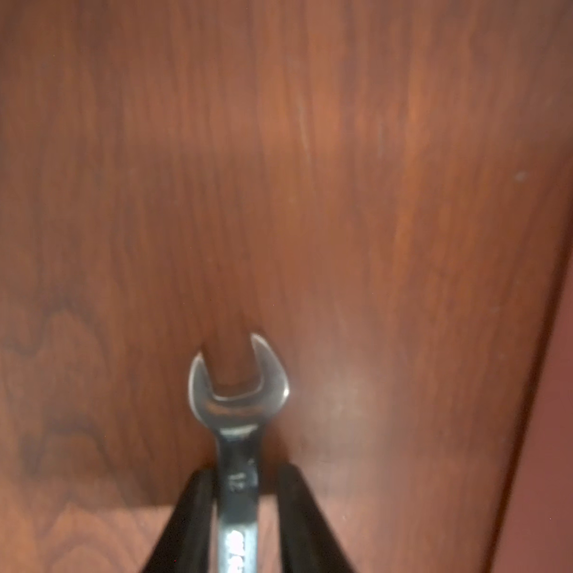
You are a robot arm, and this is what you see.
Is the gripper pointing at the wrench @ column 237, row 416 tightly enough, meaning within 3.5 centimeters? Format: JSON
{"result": true}

